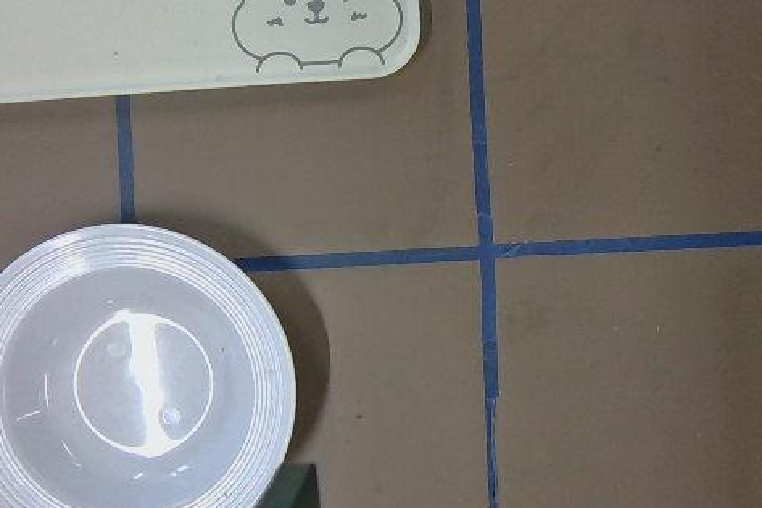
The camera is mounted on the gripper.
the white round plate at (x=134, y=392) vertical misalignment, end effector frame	down by 103 mm
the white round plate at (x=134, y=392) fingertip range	443 mm
